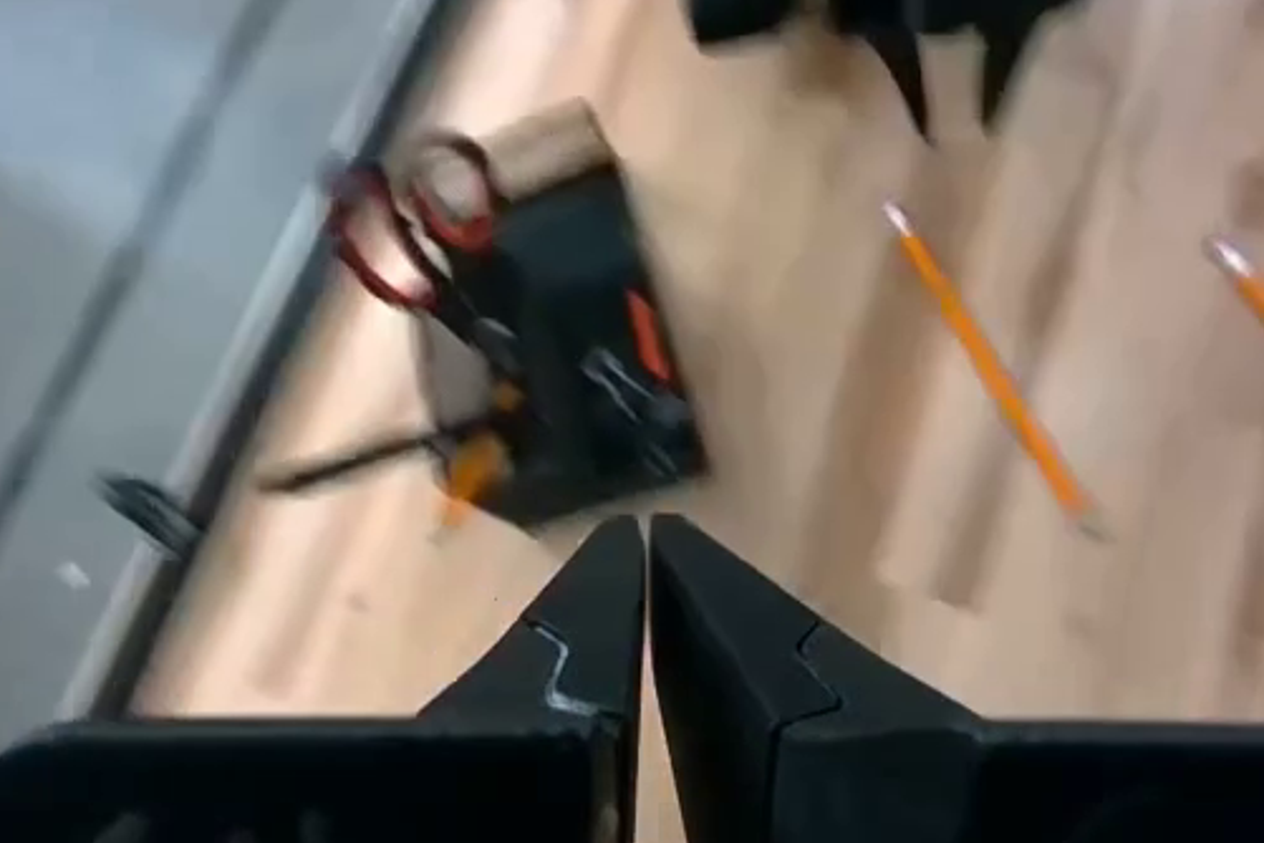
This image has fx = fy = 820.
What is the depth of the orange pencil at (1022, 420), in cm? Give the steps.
Physical span ≈ 19.0 cm
Edge pixels: (884, 205), (1097, 536)
Span in pixels = √((1097 − 884)² + (536 − 205)²) = 394 px
Distance from the camera = focal length × physical span / span in pixels = 820 × 19.0 / 394 = 39.5 cm
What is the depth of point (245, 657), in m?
0.469
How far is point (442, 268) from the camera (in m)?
0.359
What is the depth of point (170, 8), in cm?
206.2
